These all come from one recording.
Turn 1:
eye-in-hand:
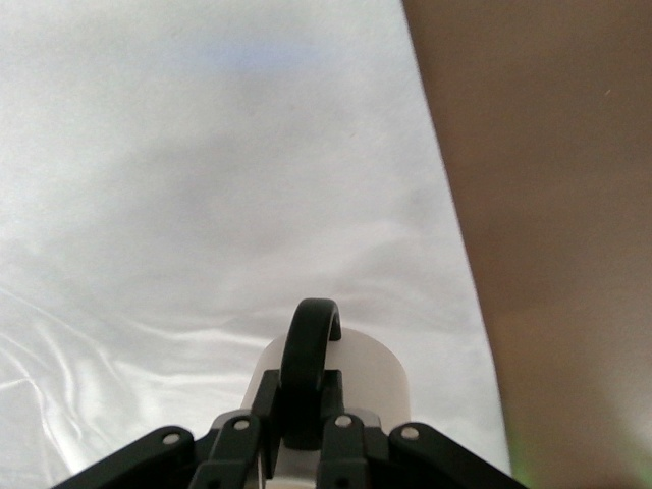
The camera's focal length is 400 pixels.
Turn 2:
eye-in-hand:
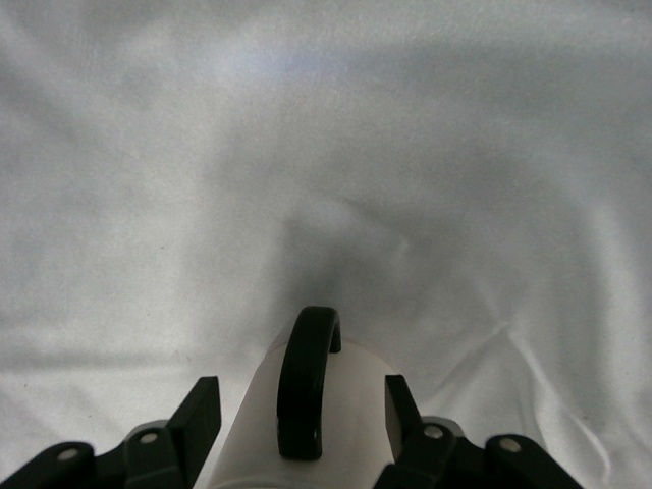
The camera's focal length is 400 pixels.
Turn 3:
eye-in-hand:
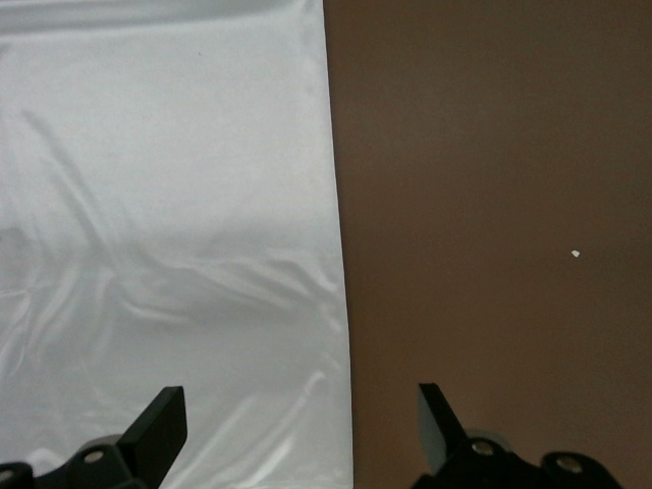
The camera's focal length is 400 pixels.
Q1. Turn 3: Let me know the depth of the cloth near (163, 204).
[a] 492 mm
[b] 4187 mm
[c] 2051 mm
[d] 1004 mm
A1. [a]

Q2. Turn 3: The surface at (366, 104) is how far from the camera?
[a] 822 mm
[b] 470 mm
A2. [b]

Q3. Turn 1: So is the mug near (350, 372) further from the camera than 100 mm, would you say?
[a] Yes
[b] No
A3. [a]

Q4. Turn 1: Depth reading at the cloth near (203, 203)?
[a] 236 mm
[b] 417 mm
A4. [a]

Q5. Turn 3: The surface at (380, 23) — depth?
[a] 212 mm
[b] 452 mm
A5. [b]

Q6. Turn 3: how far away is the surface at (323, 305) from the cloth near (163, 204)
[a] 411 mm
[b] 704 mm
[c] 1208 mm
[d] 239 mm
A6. [d]

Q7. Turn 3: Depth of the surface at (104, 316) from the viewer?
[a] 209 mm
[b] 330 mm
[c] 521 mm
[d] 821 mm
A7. [c]

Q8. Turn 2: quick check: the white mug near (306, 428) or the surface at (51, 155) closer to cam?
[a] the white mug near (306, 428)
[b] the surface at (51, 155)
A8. [a]

